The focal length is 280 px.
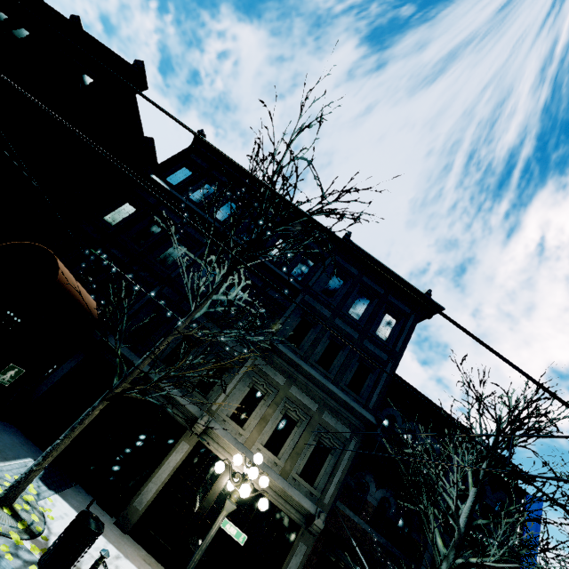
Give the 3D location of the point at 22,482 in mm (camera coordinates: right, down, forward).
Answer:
(-5472, 4134, 5945)

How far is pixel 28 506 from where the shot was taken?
6.25 m

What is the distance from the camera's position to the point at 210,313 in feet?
40.5

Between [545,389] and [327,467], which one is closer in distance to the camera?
[545,389]

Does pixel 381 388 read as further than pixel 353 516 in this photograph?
Yes

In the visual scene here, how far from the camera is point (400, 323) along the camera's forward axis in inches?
557

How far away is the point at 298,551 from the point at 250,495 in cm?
489

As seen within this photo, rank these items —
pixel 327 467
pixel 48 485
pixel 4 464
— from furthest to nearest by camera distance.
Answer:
1. pixel 327 467
2. pixel 48 485
3. pixel 4 464

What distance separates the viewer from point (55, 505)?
709cm

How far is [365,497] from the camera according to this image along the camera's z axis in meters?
10.7

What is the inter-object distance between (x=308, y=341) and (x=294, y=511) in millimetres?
5935

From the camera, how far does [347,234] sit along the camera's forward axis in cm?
1477

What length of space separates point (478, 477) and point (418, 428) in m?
4.73

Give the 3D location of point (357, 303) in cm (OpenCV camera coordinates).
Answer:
(363, 94, 1406)

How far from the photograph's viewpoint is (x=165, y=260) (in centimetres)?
1295

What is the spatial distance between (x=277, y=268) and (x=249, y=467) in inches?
352

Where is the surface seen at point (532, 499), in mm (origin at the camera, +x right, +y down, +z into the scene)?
(6045, 5242, 6945)

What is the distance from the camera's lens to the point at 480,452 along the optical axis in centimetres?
1244

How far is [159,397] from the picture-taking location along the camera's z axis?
1025cm

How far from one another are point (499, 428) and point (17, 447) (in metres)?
13.7

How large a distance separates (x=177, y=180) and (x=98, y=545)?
14.5 meters

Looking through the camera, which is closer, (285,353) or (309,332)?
(285,353)

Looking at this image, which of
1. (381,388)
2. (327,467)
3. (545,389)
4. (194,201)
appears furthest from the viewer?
(194,201)
